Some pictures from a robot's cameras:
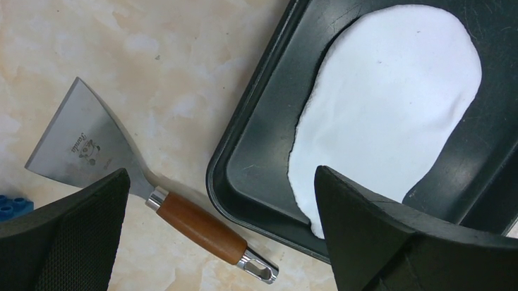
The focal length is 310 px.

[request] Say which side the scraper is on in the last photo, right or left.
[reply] left
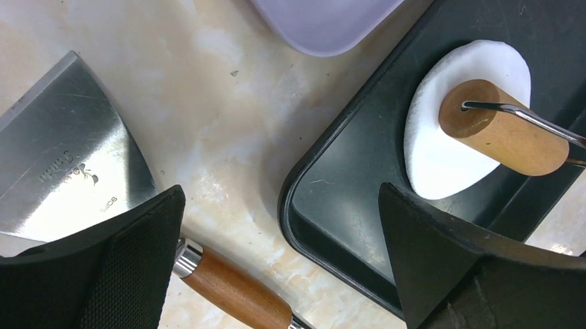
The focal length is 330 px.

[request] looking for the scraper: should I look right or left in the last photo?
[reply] left
